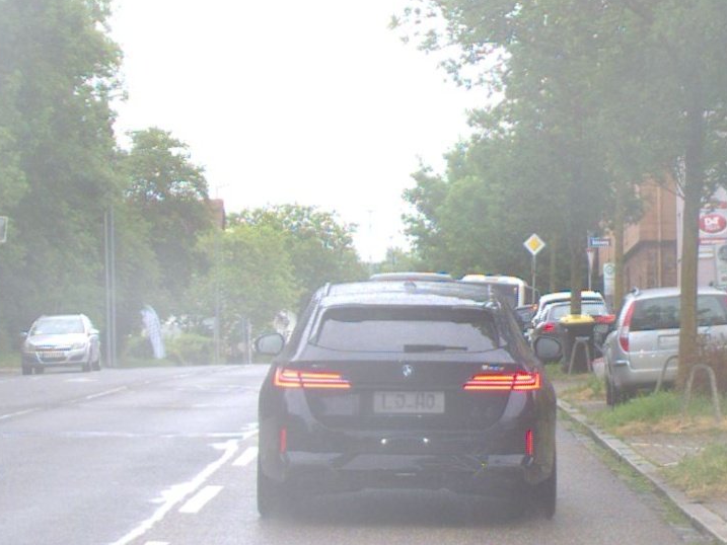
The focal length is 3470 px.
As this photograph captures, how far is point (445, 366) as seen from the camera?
820 inches

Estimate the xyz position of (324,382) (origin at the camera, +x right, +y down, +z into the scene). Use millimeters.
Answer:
(-234, 655, 20932)

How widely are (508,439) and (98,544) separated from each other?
2661 mm

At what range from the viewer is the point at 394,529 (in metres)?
20.9

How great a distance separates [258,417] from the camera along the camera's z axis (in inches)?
820

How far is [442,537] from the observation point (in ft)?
68.1

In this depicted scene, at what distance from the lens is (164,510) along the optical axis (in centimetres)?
2240

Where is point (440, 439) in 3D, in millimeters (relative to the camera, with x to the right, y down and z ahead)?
(459, 987, 20693)

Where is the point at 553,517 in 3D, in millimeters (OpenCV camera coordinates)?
(1147, 1472, 20993)

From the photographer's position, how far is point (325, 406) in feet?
68.7

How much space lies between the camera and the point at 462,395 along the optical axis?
20840 mm

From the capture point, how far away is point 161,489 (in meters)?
24.9

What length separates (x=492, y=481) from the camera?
2084 cm
